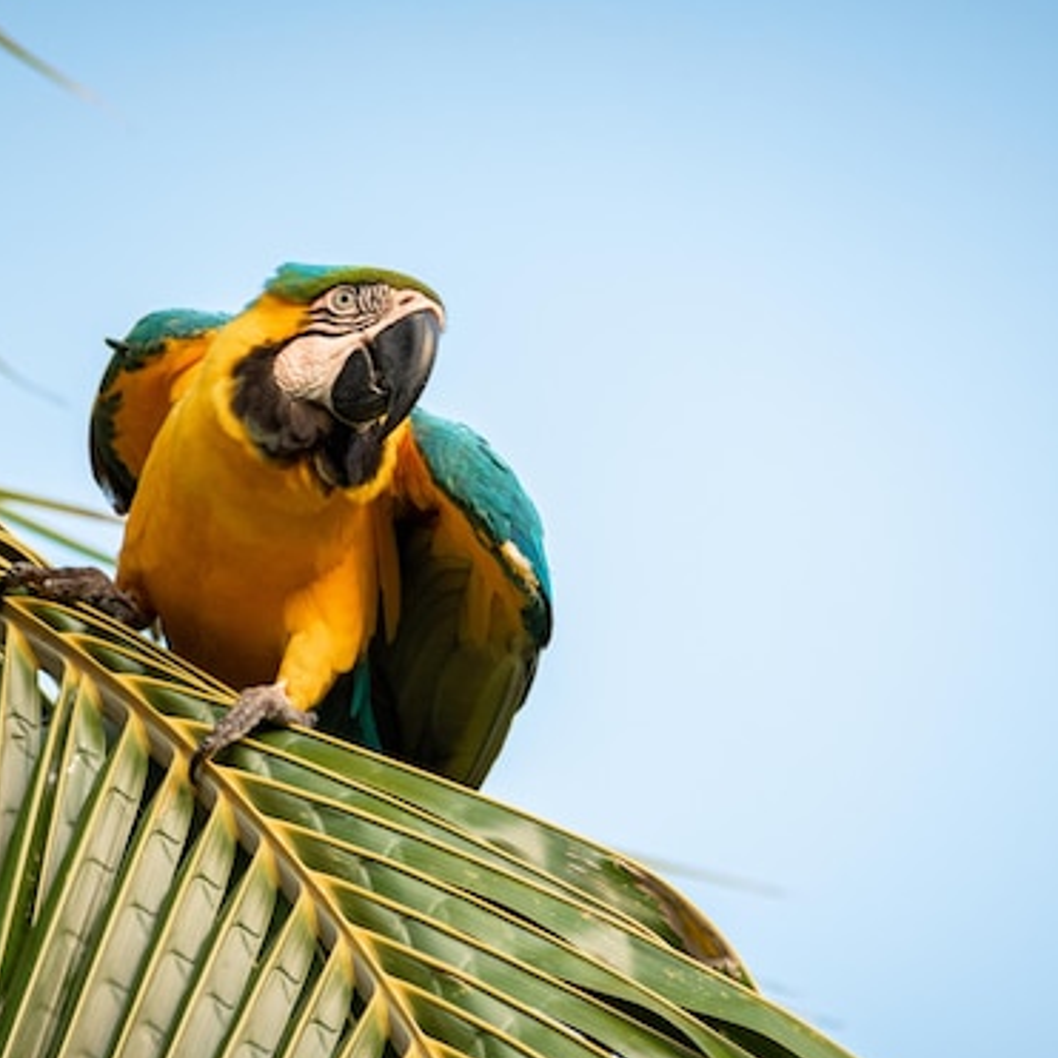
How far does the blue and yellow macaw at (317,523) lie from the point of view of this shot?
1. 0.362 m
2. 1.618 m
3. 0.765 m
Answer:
2.
